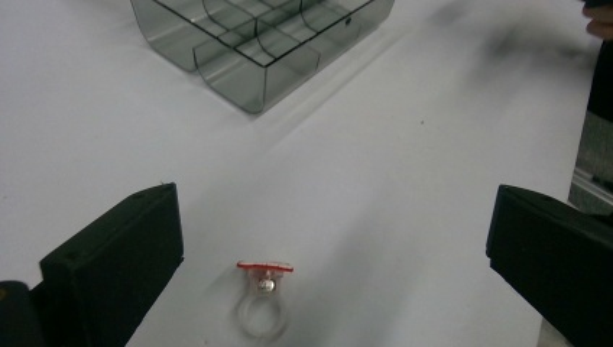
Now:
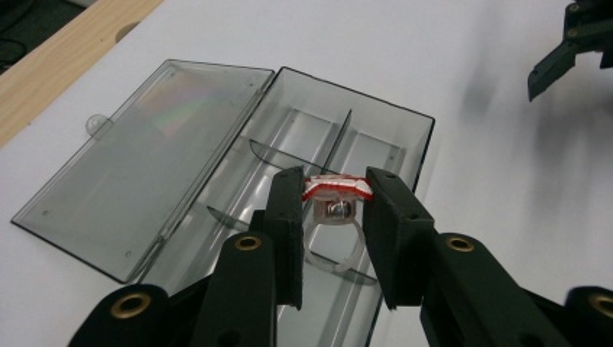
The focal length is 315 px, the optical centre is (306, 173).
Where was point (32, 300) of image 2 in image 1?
[36, 15]
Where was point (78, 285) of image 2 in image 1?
[76, 19]
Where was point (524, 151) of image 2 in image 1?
[479, 55]
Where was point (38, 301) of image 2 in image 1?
[40, 17]
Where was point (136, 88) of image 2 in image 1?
out of view
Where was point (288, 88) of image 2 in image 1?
out of view
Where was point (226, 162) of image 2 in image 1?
out of view
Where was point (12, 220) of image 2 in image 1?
out of view
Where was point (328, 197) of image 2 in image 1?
moved
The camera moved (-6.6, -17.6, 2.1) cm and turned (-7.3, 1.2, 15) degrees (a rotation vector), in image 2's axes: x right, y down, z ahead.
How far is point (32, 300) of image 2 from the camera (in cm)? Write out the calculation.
Match in image 1: (36, 15)
Lens distortion: small
Corrected for the turn = (36, 15) rotated by (7.3, -1.2, -15) degrees = (-33, 43)
Disparity in y = 43 − 300 = -257 px
Pixels from centre = 43 − 173 = -130 px
Depth = (focal length × move down − pixels from centre × move ahead) ÷ disparity = (315 × (-17.6) − (-130) × 2.1) ÷ (-257) = (-5544 − (-273)) ÷ (-257) = -5271 ÷ (-257) = 20.5 cm
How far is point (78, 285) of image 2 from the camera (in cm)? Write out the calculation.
Match in image 1: (76, 19)
Lens distortion: small
Corrected for the turn = (76, 19) rotated by (7.3, -1.2, -15) degrees = (11, 36)
Disparity in y = 36 − 285 = -249 px
Pixels from centre = 36 − 173 = -137 px
Depth = (focal length × move down − pixels from centre × move ahead) ÷ disparity = (315 × (-17.6) − (-137) × 2.1) ÷ (-249) = (-5544 − (-287.7)) ÷ (-249) = -5256.3 ÷ (-249) = 21.1 cm
